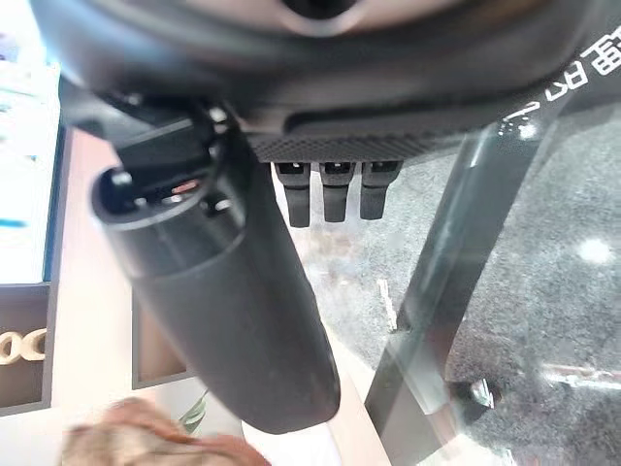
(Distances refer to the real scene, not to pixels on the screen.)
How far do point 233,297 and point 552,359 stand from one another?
27.3 centimetres

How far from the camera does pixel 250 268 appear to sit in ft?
0.25

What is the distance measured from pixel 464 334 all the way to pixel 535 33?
0.30m

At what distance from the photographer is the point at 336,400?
0.388 feet

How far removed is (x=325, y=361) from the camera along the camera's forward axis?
11.0cm

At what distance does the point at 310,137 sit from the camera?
6.7 centimetres

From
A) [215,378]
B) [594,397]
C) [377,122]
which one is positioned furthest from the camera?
[594,397]

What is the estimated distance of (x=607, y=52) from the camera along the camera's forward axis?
207mm

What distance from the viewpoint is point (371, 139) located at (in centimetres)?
7.5

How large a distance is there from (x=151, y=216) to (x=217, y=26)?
1.44 inches

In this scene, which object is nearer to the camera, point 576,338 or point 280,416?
point 280,416

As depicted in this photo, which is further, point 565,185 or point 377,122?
point 565,185

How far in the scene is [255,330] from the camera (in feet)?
0.27

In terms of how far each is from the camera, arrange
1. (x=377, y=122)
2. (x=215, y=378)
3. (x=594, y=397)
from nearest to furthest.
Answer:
1. (x=377, y=122)
2. (x=215, y=378)
3. (x=594, y=397)

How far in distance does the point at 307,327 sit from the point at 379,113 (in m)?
0.07

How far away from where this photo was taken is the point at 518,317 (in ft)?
0.82

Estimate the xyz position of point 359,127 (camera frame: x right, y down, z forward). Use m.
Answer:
(0.011, -0.024, 0.061)

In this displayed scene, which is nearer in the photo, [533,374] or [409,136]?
[409,136]

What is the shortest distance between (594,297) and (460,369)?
0.427 feet

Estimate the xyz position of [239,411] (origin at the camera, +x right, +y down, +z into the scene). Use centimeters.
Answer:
(-2.4, 5.7, 9.9)

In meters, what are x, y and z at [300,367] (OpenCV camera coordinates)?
(-0.003, 0.042, 0.098)

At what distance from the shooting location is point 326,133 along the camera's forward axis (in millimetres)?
63

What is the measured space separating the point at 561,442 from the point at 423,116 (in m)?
0.30
